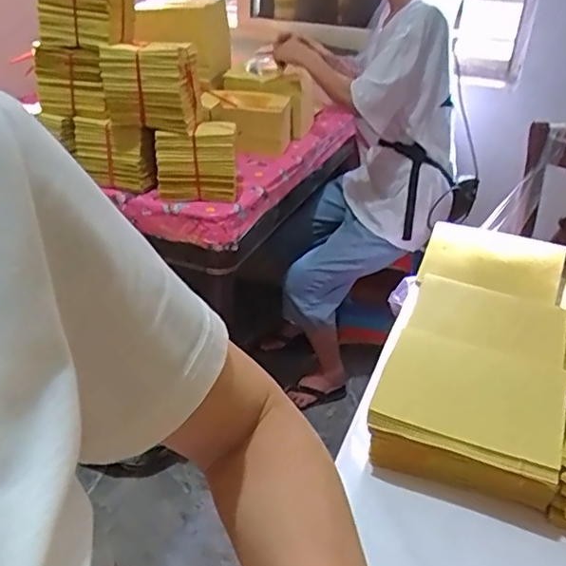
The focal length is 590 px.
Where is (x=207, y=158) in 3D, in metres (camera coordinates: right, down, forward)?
(-0.167, -0.277, 1.299)

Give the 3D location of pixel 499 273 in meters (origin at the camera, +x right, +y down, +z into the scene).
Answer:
(0.259, -0.012, 0.702)

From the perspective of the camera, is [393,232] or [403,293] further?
[393,232]

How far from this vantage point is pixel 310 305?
5.633ft

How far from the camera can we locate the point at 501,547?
0.477m

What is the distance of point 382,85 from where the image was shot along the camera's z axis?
1398mm

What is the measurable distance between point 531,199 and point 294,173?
599mm

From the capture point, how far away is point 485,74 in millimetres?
1910

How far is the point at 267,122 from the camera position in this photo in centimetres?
165.8

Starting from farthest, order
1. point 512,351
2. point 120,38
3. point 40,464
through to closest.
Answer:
point 120,38
point 512,351
point 40,464

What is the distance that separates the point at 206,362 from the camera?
0.903 ft

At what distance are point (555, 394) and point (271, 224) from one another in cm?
106.0

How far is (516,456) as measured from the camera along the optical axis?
0.487 meters

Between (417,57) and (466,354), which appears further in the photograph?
(417,57)

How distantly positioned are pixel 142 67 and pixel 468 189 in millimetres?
1028

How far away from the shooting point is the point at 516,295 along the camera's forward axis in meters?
0.676

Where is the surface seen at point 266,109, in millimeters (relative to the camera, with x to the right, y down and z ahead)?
(-47, -492, 1667)

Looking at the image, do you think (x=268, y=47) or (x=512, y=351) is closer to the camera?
(x=512, y=351)

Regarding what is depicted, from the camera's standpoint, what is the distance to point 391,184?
5.546ft

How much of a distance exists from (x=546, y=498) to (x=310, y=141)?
1.427 metres

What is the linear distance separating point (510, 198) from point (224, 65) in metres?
0.899

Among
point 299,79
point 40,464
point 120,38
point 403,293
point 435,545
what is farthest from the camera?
point 299,79

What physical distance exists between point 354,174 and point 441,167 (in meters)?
0.276
